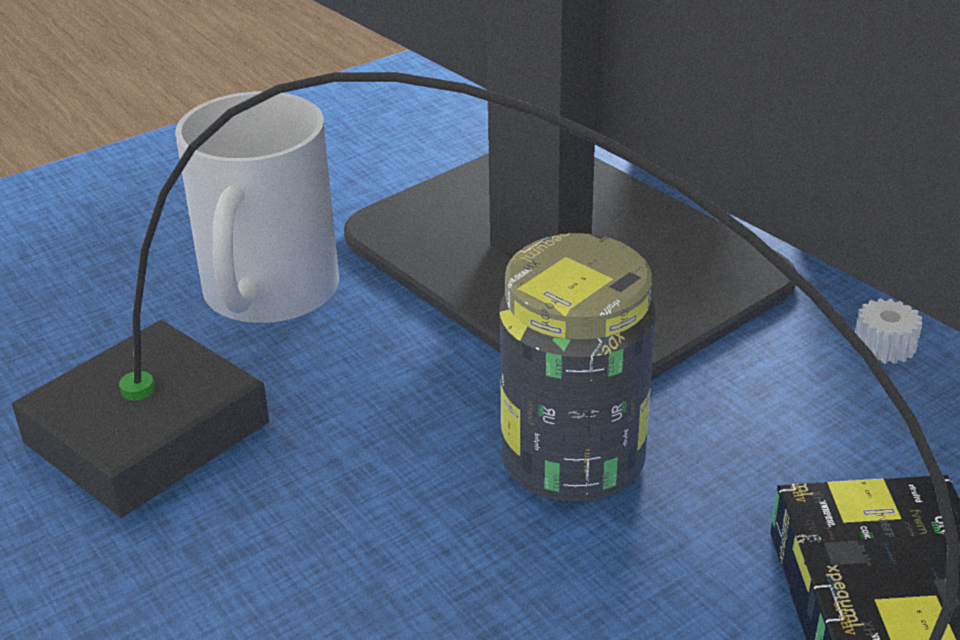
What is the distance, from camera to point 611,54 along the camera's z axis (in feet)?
2.149

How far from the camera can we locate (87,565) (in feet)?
1.896

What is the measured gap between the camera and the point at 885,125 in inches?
21.47

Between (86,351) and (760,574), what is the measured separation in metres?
0.361

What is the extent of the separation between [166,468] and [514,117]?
9.76 inches

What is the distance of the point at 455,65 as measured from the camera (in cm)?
75.9

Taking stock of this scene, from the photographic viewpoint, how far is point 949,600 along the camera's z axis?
1.336 feet

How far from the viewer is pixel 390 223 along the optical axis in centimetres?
77.7

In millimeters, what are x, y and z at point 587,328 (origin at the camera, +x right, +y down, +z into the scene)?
(43, 3, 542)

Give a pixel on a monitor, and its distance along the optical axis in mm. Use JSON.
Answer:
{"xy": [707, 108], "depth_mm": 619}

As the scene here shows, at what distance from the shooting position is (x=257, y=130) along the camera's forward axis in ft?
2.398

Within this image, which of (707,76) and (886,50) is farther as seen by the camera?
(707,76)

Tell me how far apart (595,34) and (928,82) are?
182 mm

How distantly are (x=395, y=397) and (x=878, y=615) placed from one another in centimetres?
25.9

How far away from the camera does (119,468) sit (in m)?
0.587

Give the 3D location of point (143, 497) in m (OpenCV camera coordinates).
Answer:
(-0.151, 0.079, 0.603)

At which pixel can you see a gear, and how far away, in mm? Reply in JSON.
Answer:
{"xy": [889, 329], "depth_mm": 672}

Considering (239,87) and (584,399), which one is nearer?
(584,399)

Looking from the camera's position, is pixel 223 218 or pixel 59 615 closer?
pixel 59 615
